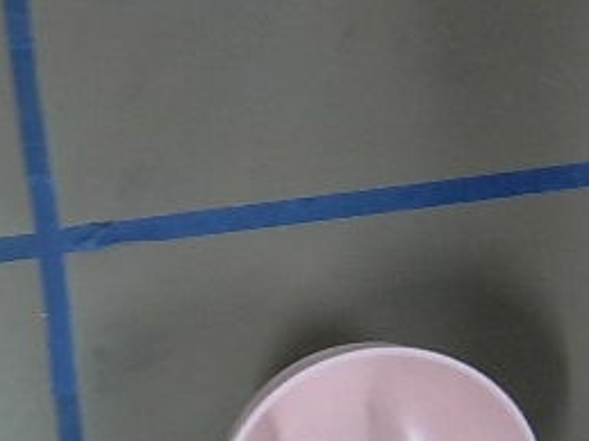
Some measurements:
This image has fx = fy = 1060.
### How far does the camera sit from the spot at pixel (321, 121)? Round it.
0.42m

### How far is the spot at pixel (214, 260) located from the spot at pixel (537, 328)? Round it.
0.14m

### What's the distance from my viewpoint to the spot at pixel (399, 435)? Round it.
0.44m

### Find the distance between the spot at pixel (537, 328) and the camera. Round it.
0.45m

